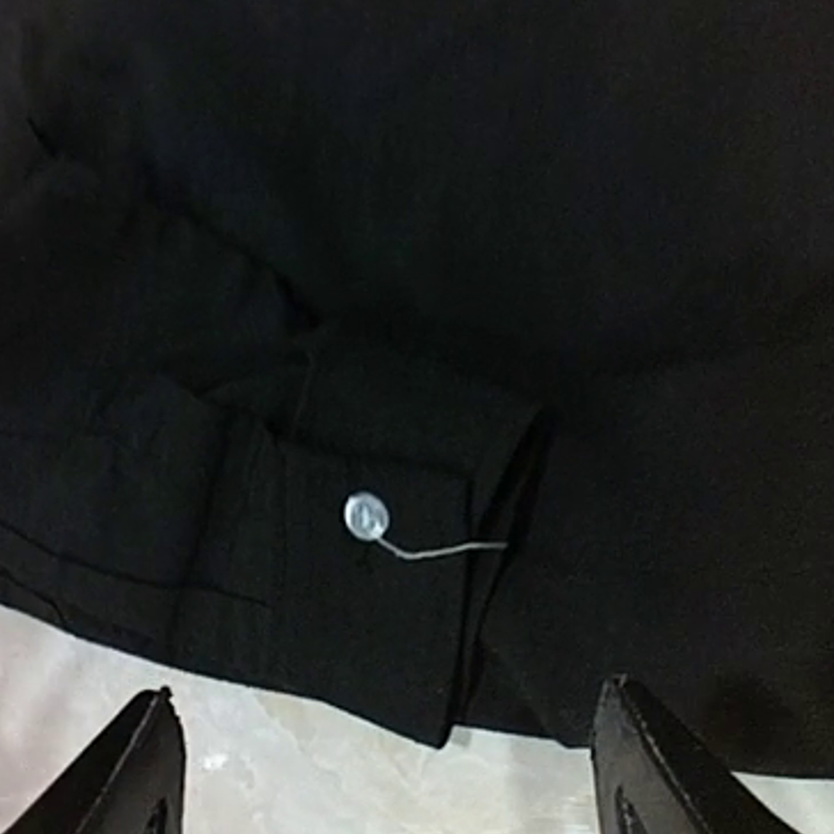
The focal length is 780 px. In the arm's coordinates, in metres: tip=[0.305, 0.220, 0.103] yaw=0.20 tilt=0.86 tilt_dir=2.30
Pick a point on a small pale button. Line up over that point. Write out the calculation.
Small pale button: at (367, 518)
Where the gripper would land: (582, 645)
Error right in the picture ≈ -0.048 m
Error up in the picture ≈ 0.032 m
Picture right, in the arm's axes = (cos(yaw), sin(yaw)) = (cos(0.20), sin(0.20)) = (0.980, 0.199)
Picture up, in the arm's axes = (-sin(yaw), cos(yaw)) = (-0.199, 0.980)
Move = error right · picture right + error up · picture up = -0.048 · (0.980, 0.199) + 0.032 · (-0.199, 0.980) = (-0.053, 0.022) m
Goal = tip + move = (0.305, 0.220) + (-0.053, 0.022) = (0.252, 0.242) m
Length of the move = √((-0.053)² + 0.022²) = 0.057 m
Lined up before the move (within 0.02 m)? 0.057 ≥ 0.02, so no
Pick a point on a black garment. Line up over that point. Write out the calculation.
Black garment: at (555, 168)
Where the gripper would land: (582, 645)
Error right in the picture ≈ 0.001 m
Error up in the picture ≈ 0.121 m
Picture right, in the arm's axes = (cos(yaw), sin(yaw)) = (cos(0.20), sin(0.20)) = (0.980, 0.199)
Picture up, in the arm's axes = (-sin(yaw), cos(yaw)) = (-0.199, 0.980)
Move = error right · picture right + error up · picture up = 0.001 · (0.980, 0.199) + 0.121 · (-0.199, 0.980) = (-0.023, 0.119) m
Goal = tip + move = (0.305, 0.220) + (-0.023, 0.119) = (0.282, 0.339) m
Length of the move = √((-0.023)² + 0.119²) = 0.121 m
Lined up before the move (within 0.02 m)? 0.121 ≥ 0.02, so no
